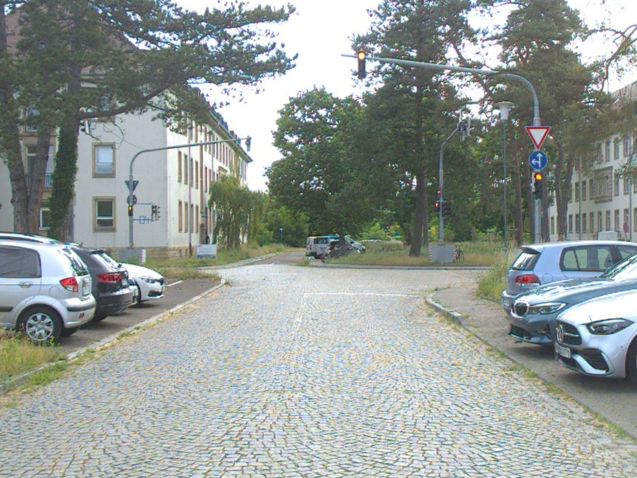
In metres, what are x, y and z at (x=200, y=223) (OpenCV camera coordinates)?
(-9.93, -1.21, 79.04)

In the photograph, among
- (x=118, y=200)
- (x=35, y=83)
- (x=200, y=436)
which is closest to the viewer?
(x=200, y=436)

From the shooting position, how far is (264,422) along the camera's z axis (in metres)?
7.75

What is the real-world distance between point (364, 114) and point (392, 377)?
163 feet

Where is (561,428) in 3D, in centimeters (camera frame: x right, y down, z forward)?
(203, 151, 759)

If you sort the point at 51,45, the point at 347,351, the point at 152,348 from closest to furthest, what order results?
the point at 347,351
the point at 152,348
the point at 51,45

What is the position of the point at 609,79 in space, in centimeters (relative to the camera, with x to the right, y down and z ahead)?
(1026, -535, 3197)

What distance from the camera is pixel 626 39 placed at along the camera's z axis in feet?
110

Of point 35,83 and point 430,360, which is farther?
point 35,83

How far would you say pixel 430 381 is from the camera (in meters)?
10.1

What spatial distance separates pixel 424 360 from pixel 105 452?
5824 mm

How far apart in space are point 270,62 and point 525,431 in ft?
89.3

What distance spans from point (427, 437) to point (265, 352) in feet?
19.0

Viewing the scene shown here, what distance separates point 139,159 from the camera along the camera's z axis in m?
63.1

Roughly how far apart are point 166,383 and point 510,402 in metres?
3.78

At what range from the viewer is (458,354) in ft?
42.0

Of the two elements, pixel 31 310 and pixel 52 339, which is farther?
pixel 31 310

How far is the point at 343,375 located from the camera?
1036cm

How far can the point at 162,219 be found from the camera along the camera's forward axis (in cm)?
6311

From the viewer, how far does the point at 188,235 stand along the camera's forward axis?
71881mm

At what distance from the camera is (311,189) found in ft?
235

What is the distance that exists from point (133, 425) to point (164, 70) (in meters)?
24.4
